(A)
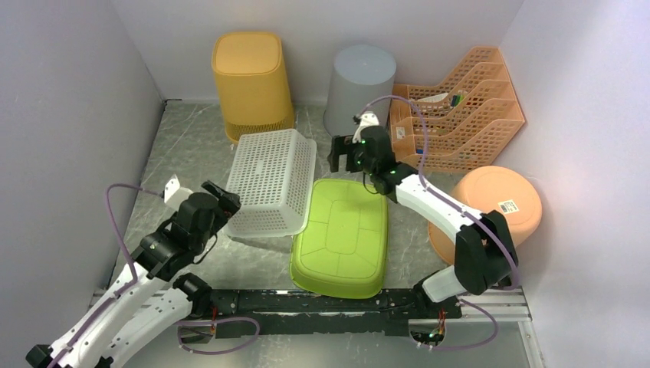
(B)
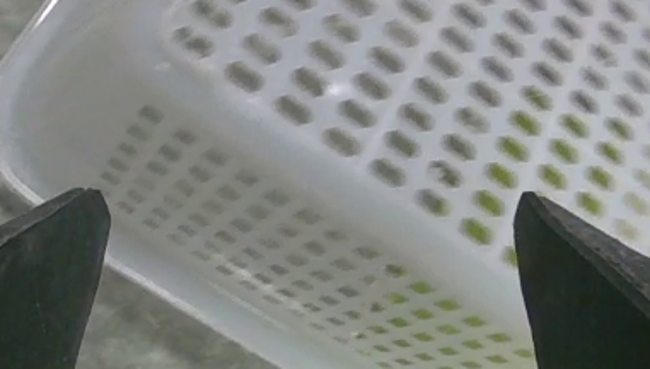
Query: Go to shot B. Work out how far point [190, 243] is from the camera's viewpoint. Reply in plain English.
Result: Point [190, 243] lies at roughly 253 mm from the camera.
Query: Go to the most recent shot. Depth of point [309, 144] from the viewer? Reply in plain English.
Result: Seen from the camera, point [309, 144] lies at a depth of 197 mm.
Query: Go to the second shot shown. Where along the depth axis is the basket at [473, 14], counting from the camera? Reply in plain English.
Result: Seen from the camera, the basket at [473, 14] lies at a depth of 222 mm.
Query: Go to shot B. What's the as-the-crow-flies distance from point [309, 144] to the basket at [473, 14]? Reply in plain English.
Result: The distance from point [309, 144] to the basket at [473, 14] is 69 mm.
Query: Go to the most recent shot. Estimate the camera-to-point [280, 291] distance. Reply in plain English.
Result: In camera coordinates, point [280, 291] has a depth of 261 mm.
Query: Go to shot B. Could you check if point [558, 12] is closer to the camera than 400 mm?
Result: Yes
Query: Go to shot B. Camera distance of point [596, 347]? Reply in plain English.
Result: Point [596, 347] sits 106 mm from the camera.
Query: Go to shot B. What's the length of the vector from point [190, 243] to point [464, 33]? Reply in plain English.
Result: The segment joining point [190, 243] and point [464, 33] has a length of 114 mm.
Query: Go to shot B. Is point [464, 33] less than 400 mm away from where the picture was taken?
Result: Yes
